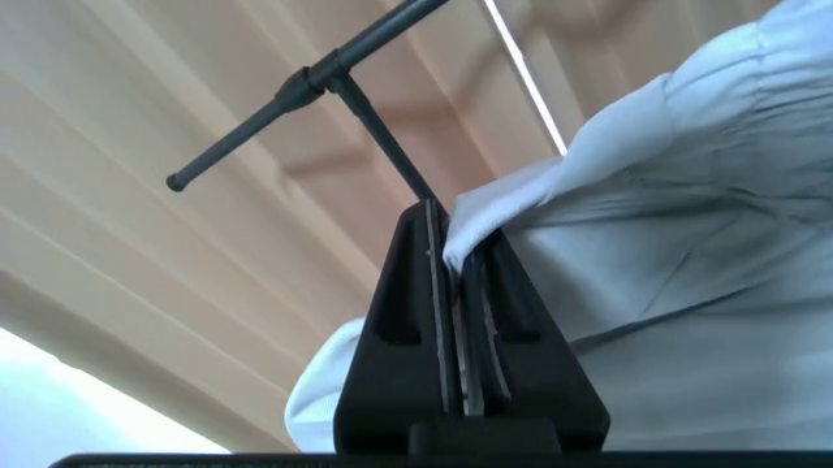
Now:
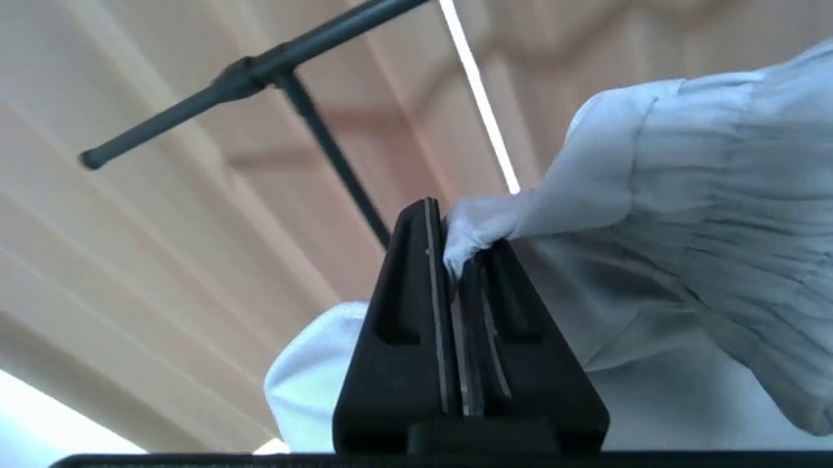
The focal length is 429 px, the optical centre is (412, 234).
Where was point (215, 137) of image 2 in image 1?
[272, 151]
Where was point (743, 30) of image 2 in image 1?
out of view
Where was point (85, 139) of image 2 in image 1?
[160, 168]
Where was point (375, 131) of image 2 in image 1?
[423, 125]
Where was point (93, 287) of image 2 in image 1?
[177, 304]
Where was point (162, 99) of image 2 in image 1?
[223, 121]
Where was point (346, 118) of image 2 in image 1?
[396, 115]
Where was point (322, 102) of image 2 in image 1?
[373, 101]
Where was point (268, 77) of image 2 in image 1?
[326, 83]
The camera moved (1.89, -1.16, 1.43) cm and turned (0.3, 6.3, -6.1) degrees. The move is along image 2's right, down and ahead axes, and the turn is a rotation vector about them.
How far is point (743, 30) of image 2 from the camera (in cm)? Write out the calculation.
Same point in image 1: out of view, so can't triangulate
Depth ≈ 52.8 cm
